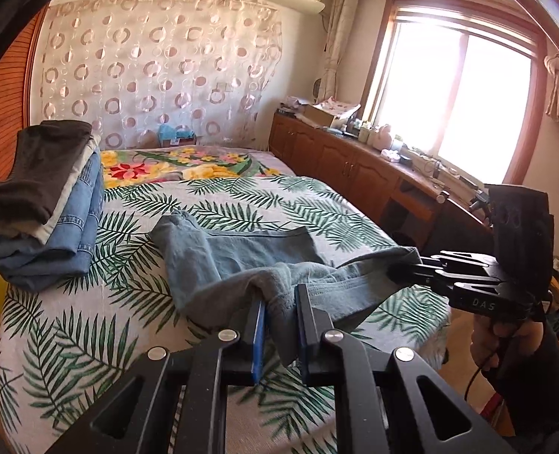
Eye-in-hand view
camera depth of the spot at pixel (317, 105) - 187.1 cm.
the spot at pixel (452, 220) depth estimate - 64.7 cm.
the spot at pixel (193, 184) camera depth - 44.1 cm.
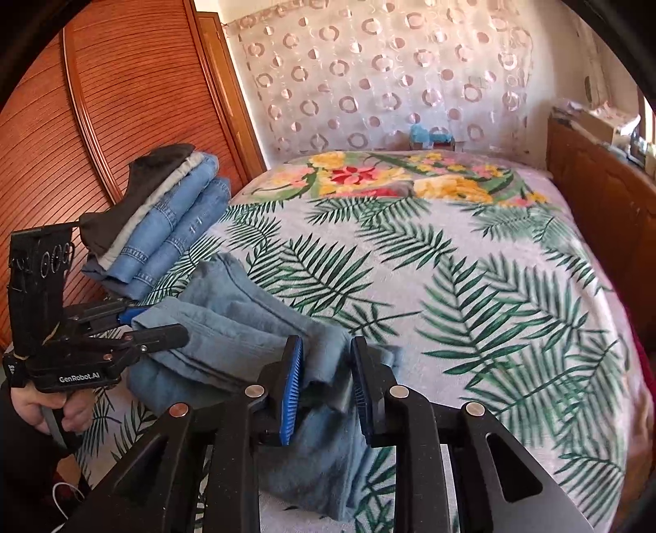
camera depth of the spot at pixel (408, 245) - 24.0 cm.
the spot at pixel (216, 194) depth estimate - 37.9 cm.
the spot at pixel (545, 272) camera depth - 17.3 cm.
